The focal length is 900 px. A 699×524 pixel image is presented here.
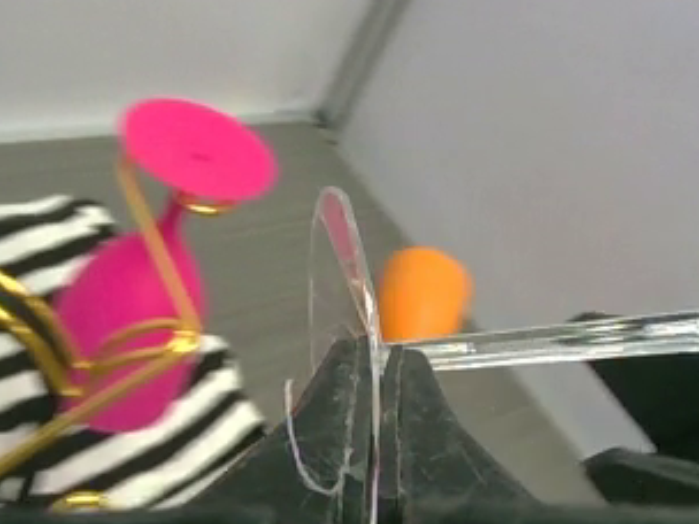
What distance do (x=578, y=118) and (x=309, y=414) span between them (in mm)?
769

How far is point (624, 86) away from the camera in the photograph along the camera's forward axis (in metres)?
0.79

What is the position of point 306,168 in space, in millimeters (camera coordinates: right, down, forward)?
(-44, -98, 956)

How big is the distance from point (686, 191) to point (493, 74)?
233 millimetres

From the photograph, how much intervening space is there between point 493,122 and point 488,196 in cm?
7.5

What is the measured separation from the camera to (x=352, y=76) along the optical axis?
102.6cm

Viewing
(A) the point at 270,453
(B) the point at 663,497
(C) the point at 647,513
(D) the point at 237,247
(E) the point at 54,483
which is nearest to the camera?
(C) the point at 647,513

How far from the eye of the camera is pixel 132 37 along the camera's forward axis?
2.726ft

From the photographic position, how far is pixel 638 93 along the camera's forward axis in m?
0.78

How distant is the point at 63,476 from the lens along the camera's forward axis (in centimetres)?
58.6

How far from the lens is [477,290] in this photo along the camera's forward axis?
959 mm

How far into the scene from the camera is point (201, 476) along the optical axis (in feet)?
2.07

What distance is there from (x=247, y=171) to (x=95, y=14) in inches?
17.17

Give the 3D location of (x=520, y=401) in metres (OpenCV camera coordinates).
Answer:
(0.160, 0.129, 0.834)

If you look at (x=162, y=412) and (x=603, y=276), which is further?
(x=603, y=276)

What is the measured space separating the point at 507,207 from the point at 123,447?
1.517 feet

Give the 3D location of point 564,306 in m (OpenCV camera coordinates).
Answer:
(0.212, 0.044, 0.879)

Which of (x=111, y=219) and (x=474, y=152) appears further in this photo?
(x=474, y=152)

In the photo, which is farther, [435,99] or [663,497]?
[435,99]

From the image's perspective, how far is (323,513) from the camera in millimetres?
80

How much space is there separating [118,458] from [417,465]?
55.8cm

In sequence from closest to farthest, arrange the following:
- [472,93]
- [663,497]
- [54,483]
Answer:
[663,497] < [54,483] < [472,93]

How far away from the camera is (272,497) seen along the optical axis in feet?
0.28
